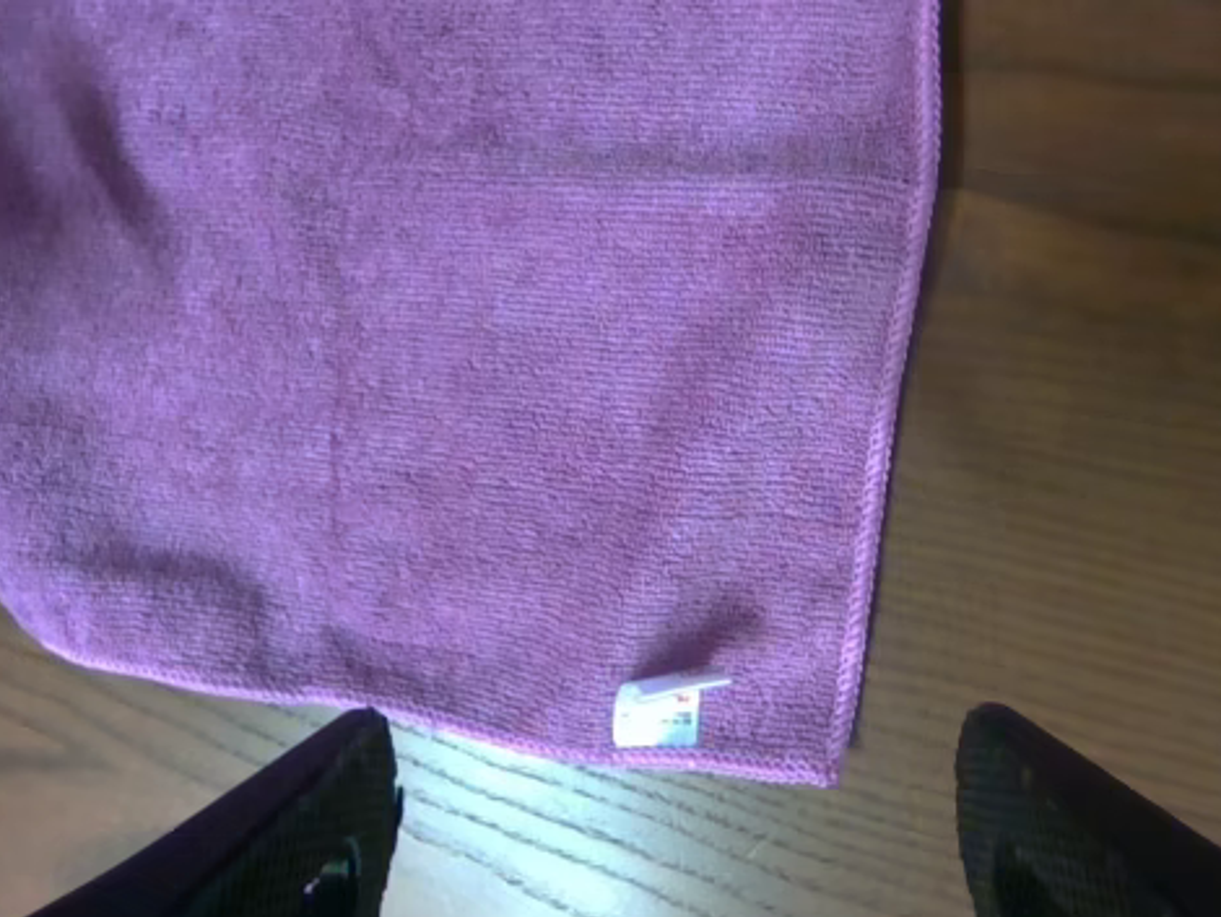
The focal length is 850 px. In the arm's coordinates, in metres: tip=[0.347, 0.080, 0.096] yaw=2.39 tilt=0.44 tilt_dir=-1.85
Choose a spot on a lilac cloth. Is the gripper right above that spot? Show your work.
Lilac cloth: pixel (393, 294)
Where the gripper would land: (760, 597)
Gap right in the image ≈ -0.092 m
Gap up in the image ≈ 0.072 m
Image right, in the arm's axes = (cos(yaw), sin(yaw)) = (cos(2.39), sin(2.39)) = (-0.731, 0.683)
Image up, in the arm's axes = (-sin(yaw), cos(yaw)) = (-0.683, -0.731)
Move = gap right × image right + gap up × image up = -0.092 × (-0.731, 0.683) + 0.072 × (-0.683, -0.731) = (0.018, -0.115) m
Goal = tip + move = (0.347, 0.080) + (0.018, -0.115) = (0.365, -0.035) m
Length of the move = √(0.018² + (-0.115)²) = 0.116 m
Lined up (within 0.02 m)? 0.116 ≥ 0.02, so no
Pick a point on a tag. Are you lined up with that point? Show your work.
Tag: pixel (658, 702)
Where the gripper would land: (760, 597)
Gap right in the image ≈ -0.023 m
Gap up in the image ≈ -0.025 m
Image right, in the arm's axes = (cos(yaw), sin(yaw)) = (cos(2.39), sin(2.39)) = (-0.731, 0.683)
Image up, in the arm's axes = (-sin(yaw), cos(yaw)) = (-0.683, -0.731)
Move = gap right × image right + gap up × image up = -0.023 × (-0.731, 0.683) + (-0.025) × (-0.683, -0.731) = (0.034, 0.003) m
Goal = tip + move = (0.347, 0.080) + (0.034, 0.003) = (0.381, 0.083) m
Length of the move = √(0.034² + 0.003²) = 0.034 m
Lined up (within 0.02 m)? 0.034 ≥ 0.02, so no
